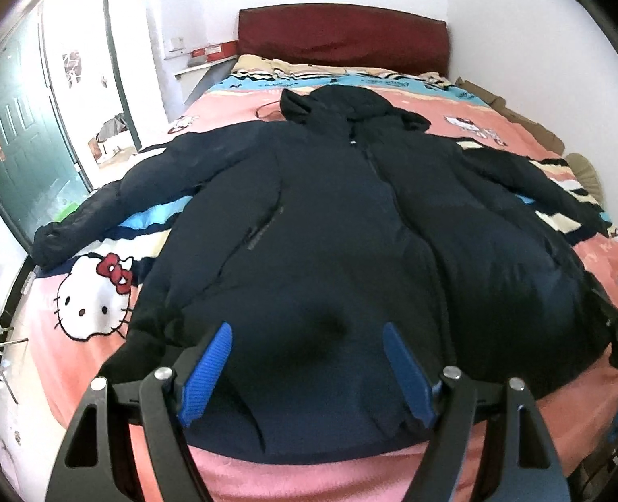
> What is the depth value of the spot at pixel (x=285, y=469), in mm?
around 113 mm
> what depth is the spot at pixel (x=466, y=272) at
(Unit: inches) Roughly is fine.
around 7 in
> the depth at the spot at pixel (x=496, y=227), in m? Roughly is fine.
around 0.21 m
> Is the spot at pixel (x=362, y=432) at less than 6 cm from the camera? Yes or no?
no
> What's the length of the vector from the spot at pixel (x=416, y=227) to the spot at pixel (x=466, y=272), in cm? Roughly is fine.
around 8 cm
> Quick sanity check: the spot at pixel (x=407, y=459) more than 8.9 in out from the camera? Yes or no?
no
